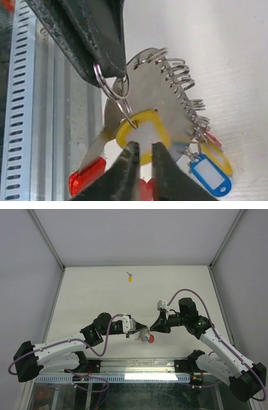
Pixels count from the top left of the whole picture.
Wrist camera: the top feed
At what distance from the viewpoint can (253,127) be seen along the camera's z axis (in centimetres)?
32.5

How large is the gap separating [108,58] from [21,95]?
33.4 cm

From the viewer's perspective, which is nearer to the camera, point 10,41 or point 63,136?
point 63,136

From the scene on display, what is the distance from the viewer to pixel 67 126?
1.280 feet

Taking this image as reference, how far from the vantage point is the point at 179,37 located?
0.390 meters

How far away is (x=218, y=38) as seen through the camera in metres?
0.374

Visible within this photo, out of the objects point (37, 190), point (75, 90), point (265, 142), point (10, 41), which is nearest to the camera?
point (265, 142)

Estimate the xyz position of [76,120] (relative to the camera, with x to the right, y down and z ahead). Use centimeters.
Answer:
(-6.6, 2.3, 39.0)

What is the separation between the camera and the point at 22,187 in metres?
0.377

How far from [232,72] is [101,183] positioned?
0.941 ft

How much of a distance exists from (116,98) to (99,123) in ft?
0.805

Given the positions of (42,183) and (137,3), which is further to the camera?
(137,3)

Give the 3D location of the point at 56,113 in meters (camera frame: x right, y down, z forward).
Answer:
(-0.091, 0.016, 0.401)

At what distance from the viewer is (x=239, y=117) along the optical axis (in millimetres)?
333

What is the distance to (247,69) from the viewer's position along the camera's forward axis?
35.0 centimetres

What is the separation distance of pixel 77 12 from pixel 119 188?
2.31 inches

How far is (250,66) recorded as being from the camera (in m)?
0.351
